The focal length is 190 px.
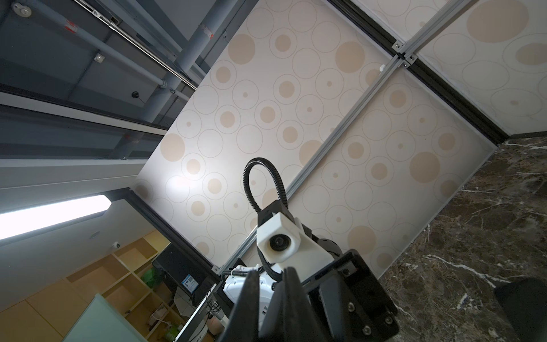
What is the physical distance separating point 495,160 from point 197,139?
3.291 ft

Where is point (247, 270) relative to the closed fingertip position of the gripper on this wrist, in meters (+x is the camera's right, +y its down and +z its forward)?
(-0.057, 0.159, 0.329)

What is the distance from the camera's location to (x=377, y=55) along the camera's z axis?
69.2 centimetres

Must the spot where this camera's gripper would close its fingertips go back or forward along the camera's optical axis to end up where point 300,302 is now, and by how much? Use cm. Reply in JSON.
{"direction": "back", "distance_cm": 2.4}

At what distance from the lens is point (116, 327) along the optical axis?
1.976 meters

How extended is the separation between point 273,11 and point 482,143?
2.854ft

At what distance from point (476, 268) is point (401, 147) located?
0.385m

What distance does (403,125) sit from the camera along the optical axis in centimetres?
69.3

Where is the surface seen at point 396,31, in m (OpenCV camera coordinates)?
(0.410, -0.431, 0.638)

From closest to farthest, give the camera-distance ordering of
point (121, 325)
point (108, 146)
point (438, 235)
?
point (438, 235) → point (121, 325) → point (108, 146)

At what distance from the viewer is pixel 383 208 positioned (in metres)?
0.711

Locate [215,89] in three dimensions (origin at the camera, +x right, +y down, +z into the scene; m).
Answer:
(-0.225, -0.289, 0.743)

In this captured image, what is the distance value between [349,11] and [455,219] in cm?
72.4

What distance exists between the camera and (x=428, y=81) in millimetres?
657

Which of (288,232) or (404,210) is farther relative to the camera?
(404,210)

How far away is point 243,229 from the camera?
0.759m

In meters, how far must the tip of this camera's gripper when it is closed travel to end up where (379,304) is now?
0.141

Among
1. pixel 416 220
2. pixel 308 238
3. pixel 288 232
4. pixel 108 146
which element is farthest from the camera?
pixel 108 146

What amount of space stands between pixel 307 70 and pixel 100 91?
2.973 metres

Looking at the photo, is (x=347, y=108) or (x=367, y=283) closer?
(x=367, y=283)

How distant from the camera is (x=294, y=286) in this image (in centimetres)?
7.9

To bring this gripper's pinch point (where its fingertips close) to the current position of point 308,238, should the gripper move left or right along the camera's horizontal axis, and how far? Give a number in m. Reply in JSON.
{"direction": "right", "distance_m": 0.036}

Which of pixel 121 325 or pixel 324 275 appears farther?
pixel 121 325

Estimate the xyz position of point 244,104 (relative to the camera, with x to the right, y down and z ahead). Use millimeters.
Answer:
(-112, -236, 738)

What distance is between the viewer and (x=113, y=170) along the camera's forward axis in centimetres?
228.3

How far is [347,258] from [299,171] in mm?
543

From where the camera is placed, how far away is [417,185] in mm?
697
